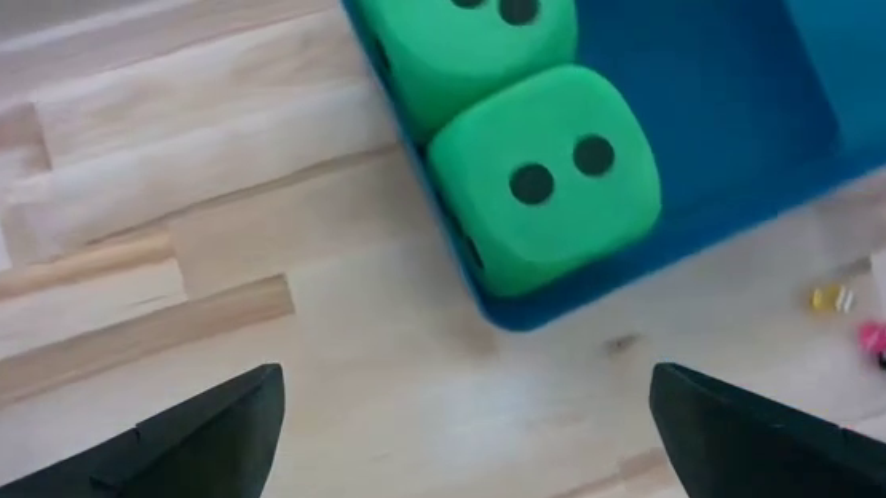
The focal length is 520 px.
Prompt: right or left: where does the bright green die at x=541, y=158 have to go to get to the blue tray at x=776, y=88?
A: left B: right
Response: B: right

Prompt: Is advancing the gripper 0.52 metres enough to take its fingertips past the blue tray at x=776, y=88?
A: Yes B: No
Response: A: Yes

